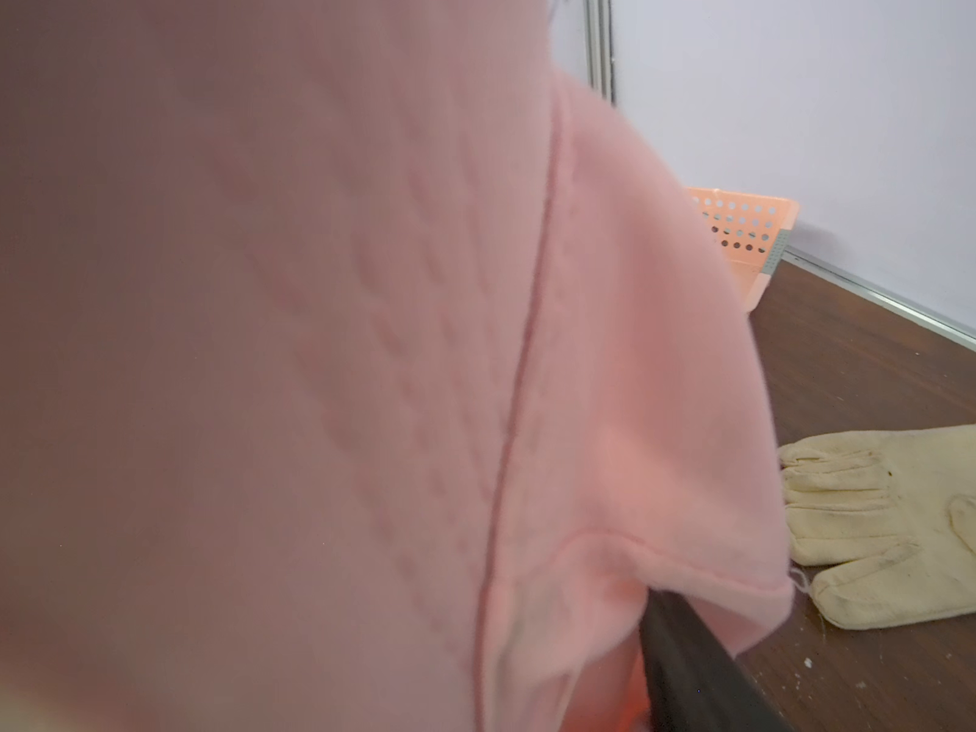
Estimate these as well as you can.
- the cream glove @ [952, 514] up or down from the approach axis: down
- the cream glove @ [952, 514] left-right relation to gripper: right
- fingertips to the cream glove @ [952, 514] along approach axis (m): 0.158
